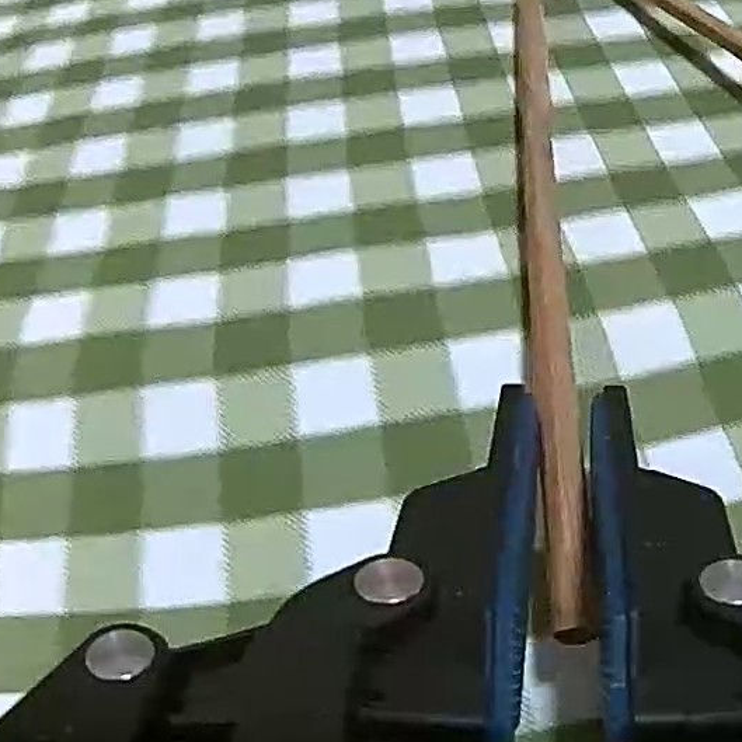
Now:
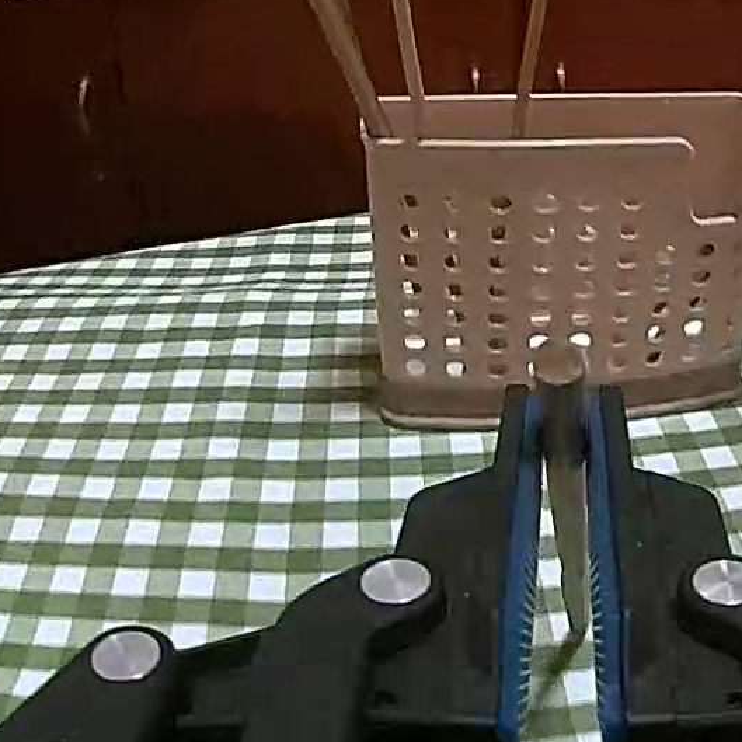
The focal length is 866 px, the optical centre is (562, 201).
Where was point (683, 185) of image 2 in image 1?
out of view
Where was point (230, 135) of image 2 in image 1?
out of view
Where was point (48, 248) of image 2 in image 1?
out of view
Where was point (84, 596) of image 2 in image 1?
out of view
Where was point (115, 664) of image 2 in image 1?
on the gripper
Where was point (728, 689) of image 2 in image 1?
on the gripper
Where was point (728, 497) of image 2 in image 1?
out of view
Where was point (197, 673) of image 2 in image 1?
on the gripper
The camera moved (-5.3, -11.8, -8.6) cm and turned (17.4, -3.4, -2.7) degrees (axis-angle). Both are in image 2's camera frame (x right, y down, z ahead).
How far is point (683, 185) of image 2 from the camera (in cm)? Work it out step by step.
Same point in image 1: out of view, so can't triangulate
Estimated depth ≈ 37.1 cm
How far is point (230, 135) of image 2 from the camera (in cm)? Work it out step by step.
Same point in image 1: out of view, so can't triangulate
Estimated depth ≈ 74.1 cm
